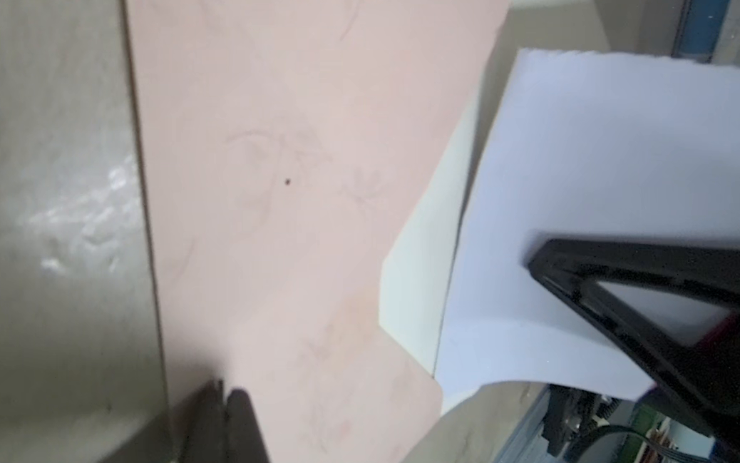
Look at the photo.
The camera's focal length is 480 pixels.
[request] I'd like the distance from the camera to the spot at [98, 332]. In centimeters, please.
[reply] 7.0
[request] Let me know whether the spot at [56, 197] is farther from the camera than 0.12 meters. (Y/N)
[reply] N
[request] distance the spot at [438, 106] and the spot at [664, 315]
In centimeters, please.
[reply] 11.1
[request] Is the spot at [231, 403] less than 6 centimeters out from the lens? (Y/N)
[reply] N
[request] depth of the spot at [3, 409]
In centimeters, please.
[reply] 6.2
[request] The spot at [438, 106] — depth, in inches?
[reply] 5.0
